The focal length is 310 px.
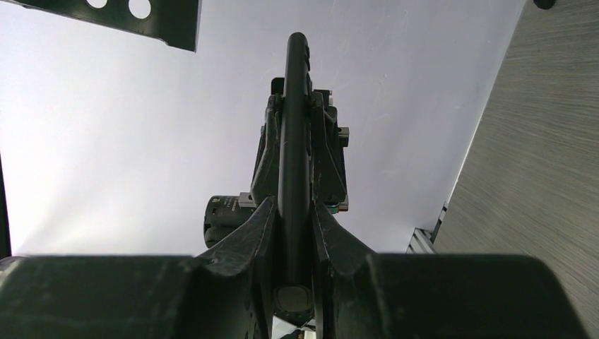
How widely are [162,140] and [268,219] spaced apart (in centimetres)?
61.0

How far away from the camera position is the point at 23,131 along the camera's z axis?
0.642m

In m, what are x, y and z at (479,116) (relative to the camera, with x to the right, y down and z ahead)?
(0.351, -0.107, 0.598)

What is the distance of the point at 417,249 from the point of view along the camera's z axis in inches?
26.32

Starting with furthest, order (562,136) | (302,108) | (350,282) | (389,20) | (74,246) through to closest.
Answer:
(74,246) > (389,20) > (562,136) > (302,108) > (350,282)

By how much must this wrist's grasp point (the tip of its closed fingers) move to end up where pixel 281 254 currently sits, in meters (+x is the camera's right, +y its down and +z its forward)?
(-0.004, 0.012, -0.043)

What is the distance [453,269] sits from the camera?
34mm

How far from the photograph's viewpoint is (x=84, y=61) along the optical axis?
59.7 centimetres

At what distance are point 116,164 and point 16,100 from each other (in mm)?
226

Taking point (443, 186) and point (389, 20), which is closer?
point (389, 20)

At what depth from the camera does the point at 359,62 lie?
585mm

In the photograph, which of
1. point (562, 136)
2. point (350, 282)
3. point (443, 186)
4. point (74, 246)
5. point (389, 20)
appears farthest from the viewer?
point (74, 246)

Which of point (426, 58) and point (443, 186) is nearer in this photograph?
point (426, 58)

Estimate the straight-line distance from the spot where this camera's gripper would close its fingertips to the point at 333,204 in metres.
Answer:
0.060

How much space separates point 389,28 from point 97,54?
0.565 metres

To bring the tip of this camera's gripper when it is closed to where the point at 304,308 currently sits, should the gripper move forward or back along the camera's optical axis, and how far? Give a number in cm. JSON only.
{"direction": "back", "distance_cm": 4.7}

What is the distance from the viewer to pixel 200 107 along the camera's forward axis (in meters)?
0.623

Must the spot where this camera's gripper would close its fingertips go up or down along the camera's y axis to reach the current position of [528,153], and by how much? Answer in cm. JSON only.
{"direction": "up", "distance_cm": 4.0}

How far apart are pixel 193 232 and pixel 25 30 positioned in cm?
51.3

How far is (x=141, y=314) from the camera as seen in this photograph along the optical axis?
30 millimetres

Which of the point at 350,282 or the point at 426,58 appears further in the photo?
the point at 426,58

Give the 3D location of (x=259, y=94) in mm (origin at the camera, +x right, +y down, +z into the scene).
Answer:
(-84, -151, 612)

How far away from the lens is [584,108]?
34.5 centimetres

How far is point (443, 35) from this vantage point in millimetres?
564

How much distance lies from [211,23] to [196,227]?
1.441 feet

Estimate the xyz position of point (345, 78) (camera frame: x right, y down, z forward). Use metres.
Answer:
(0.087, -0.180, 0.594)

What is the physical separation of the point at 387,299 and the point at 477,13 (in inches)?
26.49
